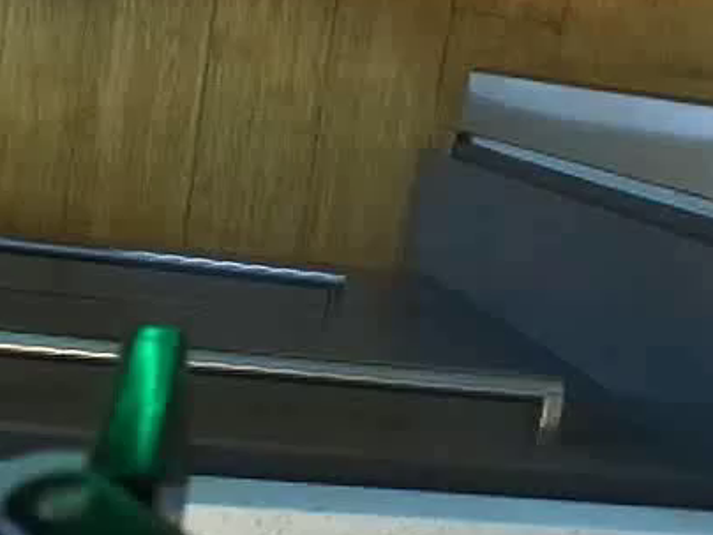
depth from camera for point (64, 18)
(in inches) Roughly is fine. Around 57 inches
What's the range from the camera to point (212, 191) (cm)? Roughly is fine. Around 152 centimeters
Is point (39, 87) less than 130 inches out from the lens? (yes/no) Yes
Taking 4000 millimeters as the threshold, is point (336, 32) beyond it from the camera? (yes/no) No
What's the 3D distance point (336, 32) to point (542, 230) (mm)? Around 454 millimeters
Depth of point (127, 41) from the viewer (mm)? Around 1468 millimeters
